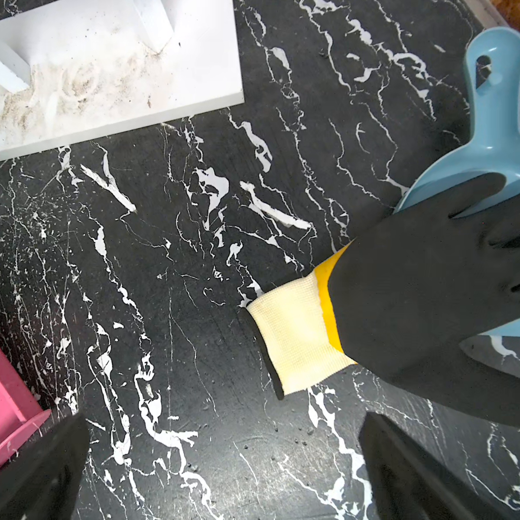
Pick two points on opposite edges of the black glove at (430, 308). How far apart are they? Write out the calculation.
True size ≈ 13.9 cm
Endpoints: (418, 395), (449, 189)
Size in the image = sqrt((449 - 418)^2 + (395 - 189)^2) = 208 px
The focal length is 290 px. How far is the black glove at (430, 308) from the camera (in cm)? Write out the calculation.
Distance from the camera = focal length * true size / size in the image = 290 * 13.9 / 208 = 19.4 cm
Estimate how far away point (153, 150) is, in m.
0.293
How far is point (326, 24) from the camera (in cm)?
27.1
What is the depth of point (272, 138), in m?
0.270
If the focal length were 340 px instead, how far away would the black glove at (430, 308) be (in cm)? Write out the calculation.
Distance from the camera = focal length * true size / size in the image = 340 * 13.9 / 208 = 22.7 cm
